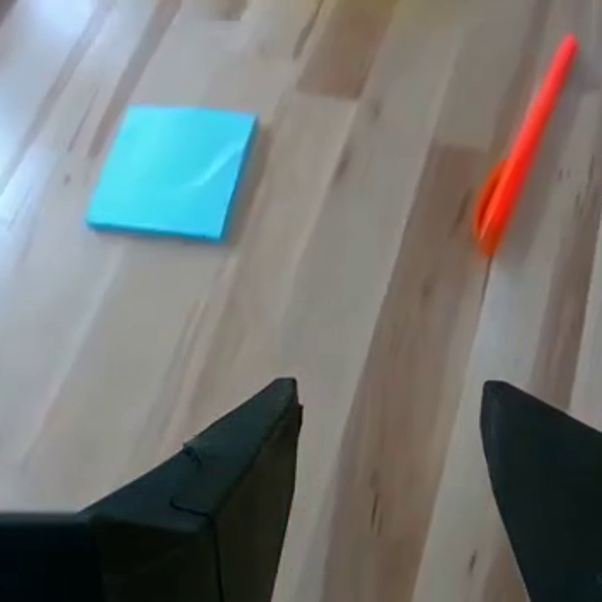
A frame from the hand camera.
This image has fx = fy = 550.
L/R of the red-orange marker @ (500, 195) w.r.t. gripper: Right.
fingertip advance needed to reach the red-orange marker: 17.0 centimetres.
Image vertical correction to aim the jaws at the red-orange marker: Up.
